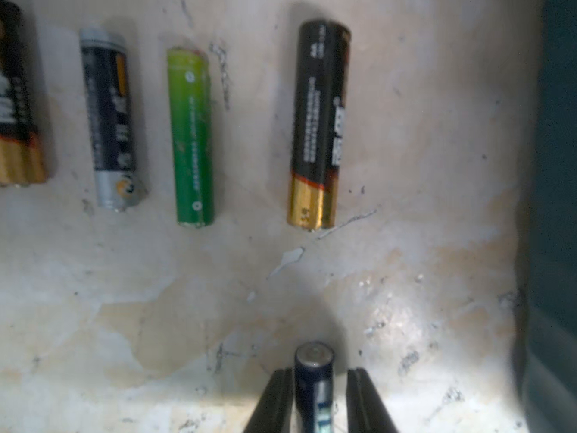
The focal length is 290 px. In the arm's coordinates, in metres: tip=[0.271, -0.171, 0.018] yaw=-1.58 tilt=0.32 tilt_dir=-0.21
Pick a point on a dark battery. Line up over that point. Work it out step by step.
Dark battery: at (103, 46)
Where the gripper would land: (328, 382)
Offset right in the image: about -0.056 m
Offset up in the image: about 0.093 m
Image right, in the arm's axes = (cos(yaw), sin(yaw)) = (cos(-1.58), sin(-1.58)) = (-0.009, -1.000)
Image up, in the arm's axes = (-sin(yaw), cos(yaw)) = (1.000, -0.009)
Move = offset right * image right + offset up * image up = -0.056 * (-0.009, -1.000) + 0.093 * (1.000, -0.009) = (0.094, 0.055) m
Goal = tip + move = (0.271, -0.171) + (0.094, 0.055) = (0.365, -0.116) m
Length of the move = sqrt(0.094^2 + 0.055^2) = 0.109 m
Lined up before moving (within 0.02 m)? 0.109 >= 0.02, so no
